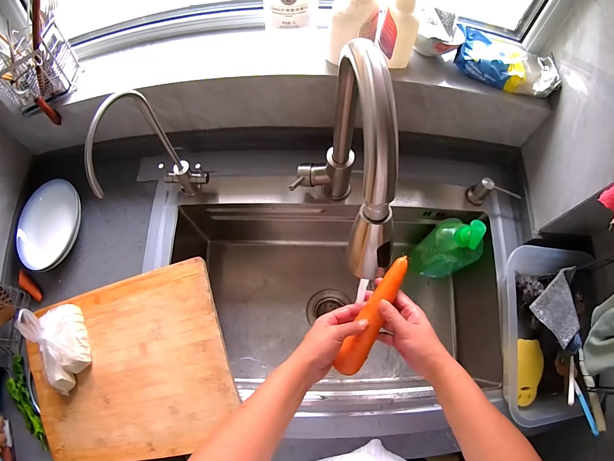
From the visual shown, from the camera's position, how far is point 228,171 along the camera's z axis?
737mm

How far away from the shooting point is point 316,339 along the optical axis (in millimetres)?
432

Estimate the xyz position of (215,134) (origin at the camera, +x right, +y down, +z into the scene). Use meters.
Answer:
(-0.192, -0.199, 0.669)

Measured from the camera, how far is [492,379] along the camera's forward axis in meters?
0.544

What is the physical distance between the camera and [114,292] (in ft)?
1.857

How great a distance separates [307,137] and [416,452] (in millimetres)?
637

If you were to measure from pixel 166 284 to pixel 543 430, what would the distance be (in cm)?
76.0

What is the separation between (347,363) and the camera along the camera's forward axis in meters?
0.484

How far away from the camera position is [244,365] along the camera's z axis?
2.448 ft

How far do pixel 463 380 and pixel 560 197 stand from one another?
398 mm

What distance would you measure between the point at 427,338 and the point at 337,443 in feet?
0.836

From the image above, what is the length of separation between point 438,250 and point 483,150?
24.9cm

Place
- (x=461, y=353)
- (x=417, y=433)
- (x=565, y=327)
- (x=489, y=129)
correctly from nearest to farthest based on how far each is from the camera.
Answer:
1. (x=565, y=327)
2. (x=417, y=433)
3. (x=489, y=129)
4. (x=461, y=353)

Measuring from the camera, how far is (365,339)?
47.5 centimetres

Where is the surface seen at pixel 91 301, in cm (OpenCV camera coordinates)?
(-42.5, 12.4, 55.9)

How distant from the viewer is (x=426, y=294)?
1024mm

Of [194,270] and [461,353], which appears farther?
[461,353]

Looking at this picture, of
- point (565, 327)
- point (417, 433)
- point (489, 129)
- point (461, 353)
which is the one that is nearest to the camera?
point (565, 327)

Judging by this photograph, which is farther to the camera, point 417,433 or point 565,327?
point 417,433

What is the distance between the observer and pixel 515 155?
65.3 cm

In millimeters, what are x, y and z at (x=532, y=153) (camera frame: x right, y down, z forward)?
(472, -178, 599)

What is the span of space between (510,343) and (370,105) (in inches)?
18.30
